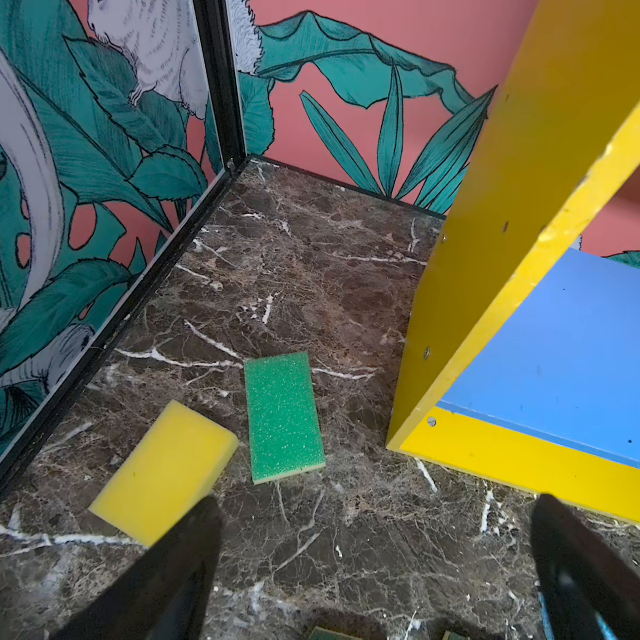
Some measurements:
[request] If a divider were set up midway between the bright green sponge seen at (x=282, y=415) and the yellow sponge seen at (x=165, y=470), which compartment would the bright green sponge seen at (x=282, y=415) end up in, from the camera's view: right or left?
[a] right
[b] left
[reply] [a]
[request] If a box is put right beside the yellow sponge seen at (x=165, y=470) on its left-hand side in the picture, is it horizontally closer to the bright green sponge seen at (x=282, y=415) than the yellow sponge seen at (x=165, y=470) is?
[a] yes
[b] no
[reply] [b]
